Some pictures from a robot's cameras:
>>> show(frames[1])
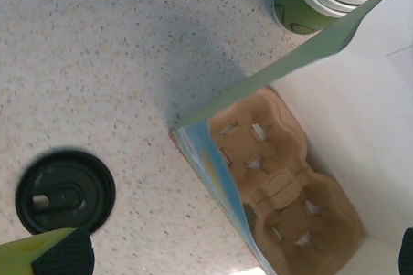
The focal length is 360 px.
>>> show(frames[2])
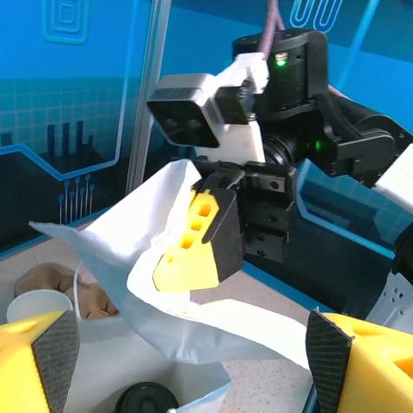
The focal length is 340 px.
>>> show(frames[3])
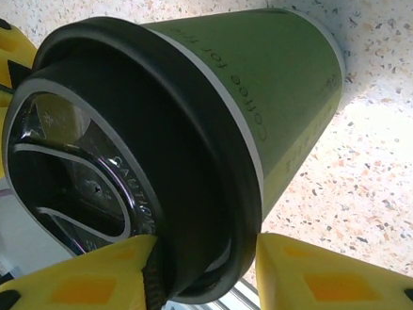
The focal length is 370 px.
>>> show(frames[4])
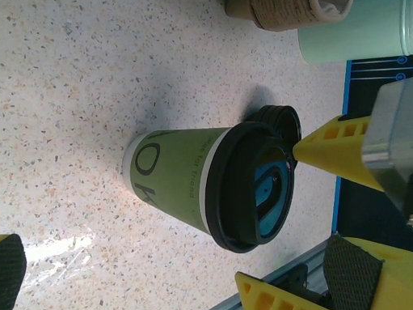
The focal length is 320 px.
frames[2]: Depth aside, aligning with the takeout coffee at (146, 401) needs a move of 6.0 centimetres left and 36.5 centimetres down.
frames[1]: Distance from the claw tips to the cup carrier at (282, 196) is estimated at 26.6 centimetres.
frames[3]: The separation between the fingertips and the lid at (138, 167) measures 3.1 centimetres.
